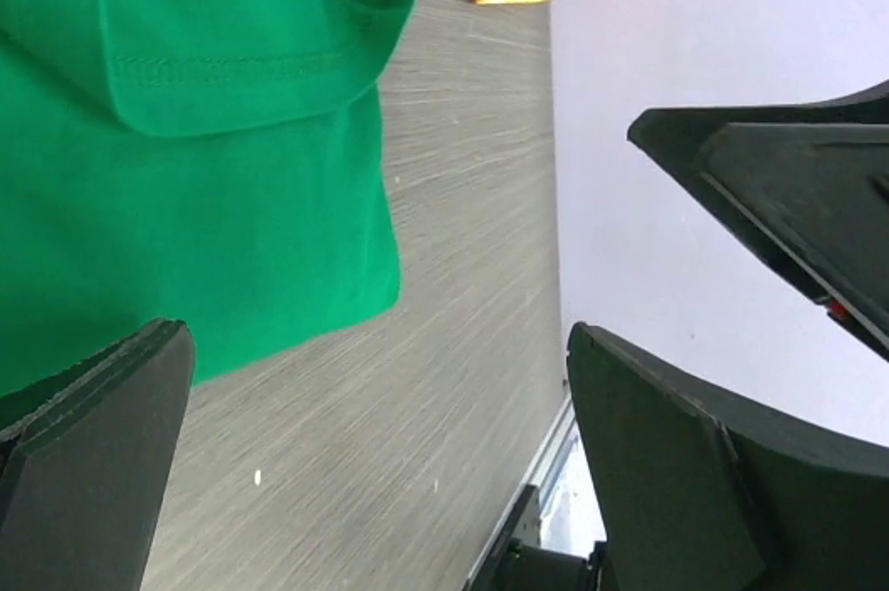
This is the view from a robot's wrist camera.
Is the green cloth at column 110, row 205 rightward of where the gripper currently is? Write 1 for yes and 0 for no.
0
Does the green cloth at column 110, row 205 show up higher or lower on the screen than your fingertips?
higher
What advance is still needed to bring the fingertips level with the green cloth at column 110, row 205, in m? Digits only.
0.029
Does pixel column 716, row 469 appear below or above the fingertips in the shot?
below
